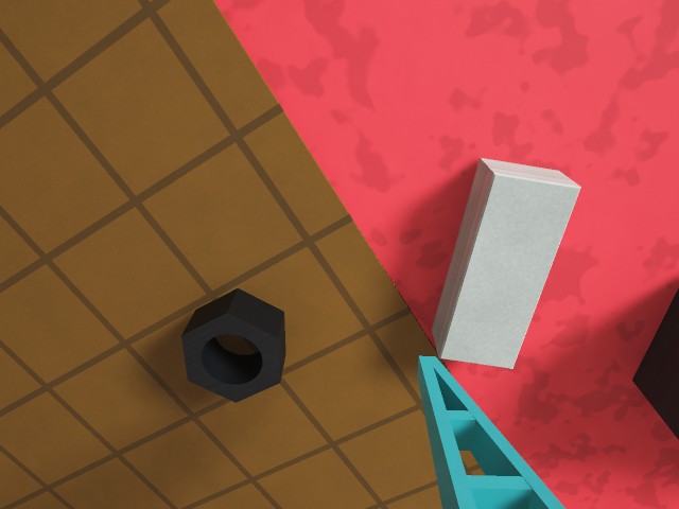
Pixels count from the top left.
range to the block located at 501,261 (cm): 12.2
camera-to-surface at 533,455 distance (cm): 16.8
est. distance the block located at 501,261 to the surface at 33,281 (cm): 12.8
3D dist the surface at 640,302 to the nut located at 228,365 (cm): 11.9
